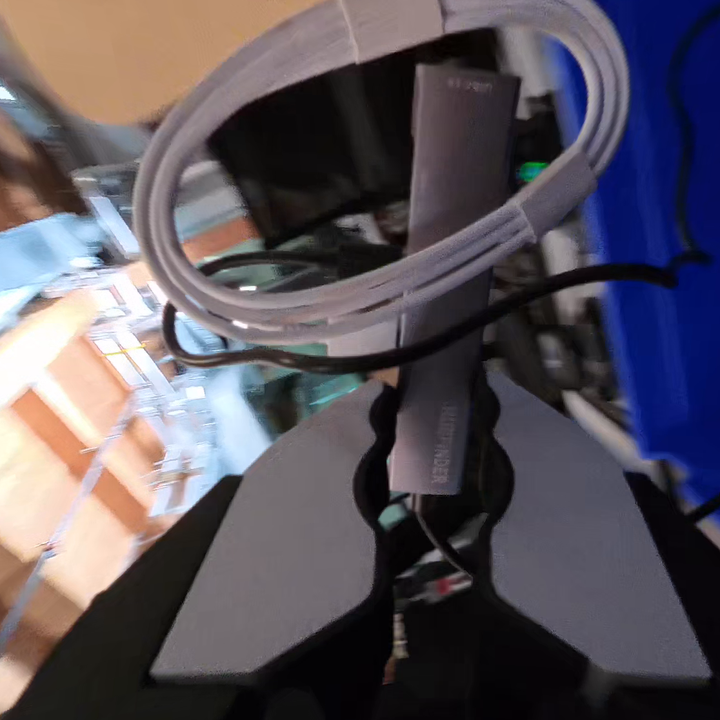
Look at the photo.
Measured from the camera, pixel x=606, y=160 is 10 centimetres away.
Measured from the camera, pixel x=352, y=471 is 9 centimetres away.
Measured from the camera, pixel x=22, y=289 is 342 centimetres away.
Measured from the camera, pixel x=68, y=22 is 31 centimetres away.
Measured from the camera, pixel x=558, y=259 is 51 centimetres away.
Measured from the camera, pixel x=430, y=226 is 12 centimetres away.
